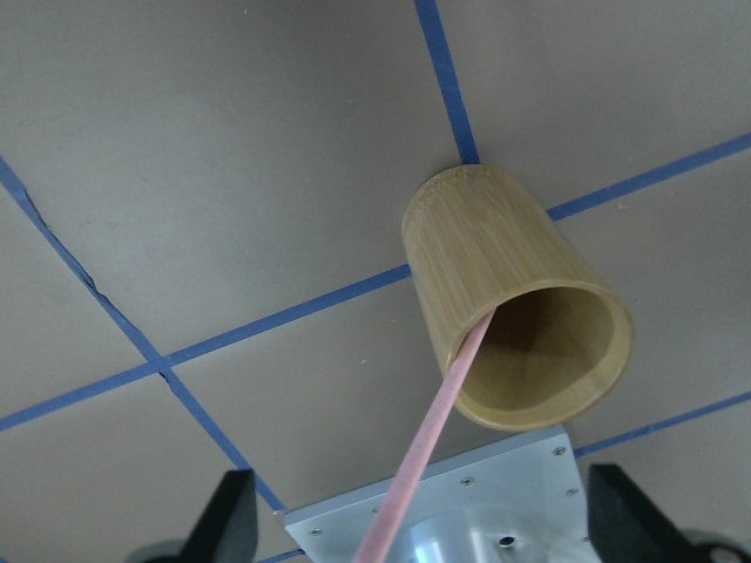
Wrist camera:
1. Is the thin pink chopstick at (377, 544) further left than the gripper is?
yes
